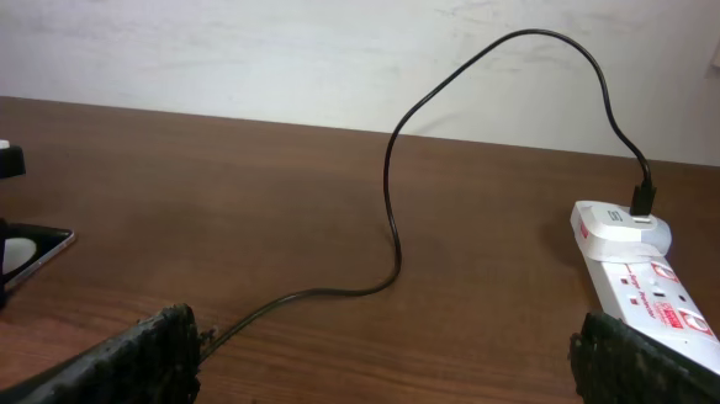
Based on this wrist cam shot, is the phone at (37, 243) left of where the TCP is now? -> yes
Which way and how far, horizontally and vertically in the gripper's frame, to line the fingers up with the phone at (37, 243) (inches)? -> 12.8 to the left, 5.2 down
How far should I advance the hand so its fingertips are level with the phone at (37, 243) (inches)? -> 9.1
